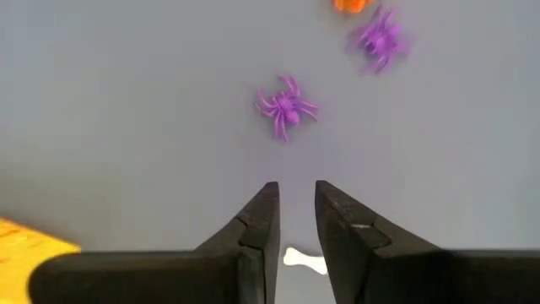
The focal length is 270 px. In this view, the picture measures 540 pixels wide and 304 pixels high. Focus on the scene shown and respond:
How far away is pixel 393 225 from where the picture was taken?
0.226ft

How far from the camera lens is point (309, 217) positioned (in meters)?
0.156

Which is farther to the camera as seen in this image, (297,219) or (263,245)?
(297,219)

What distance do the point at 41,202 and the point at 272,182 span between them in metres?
0.136

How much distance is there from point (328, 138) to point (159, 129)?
9.1 cm

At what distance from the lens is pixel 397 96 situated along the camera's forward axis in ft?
0.486

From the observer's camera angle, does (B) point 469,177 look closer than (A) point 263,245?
No

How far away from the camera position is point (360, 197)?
156 mm

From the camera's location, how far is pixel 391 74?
0.146 m

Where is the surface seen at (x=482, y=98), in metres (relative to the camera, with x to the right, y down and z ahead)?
(0.117, -0.030, 0.150)

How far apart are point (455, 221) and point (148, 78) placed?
7.48 inches

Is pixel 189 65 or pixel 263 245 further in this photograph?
pixel 189 65

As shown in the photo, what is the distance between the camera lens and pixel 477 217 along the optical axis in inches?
6.29

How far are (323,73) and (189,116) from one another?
7.5 cm

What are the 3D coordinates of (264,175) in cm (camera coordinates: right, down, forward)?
(-0.3, 1.3, 15.2)

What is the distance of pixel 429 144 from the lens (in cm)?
15.2

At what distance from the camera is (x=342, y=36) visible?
143 mm

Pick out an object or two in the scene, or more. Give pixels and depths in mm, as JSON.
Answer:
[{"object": "purple spider", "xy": [287, 106], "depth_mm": 146}]
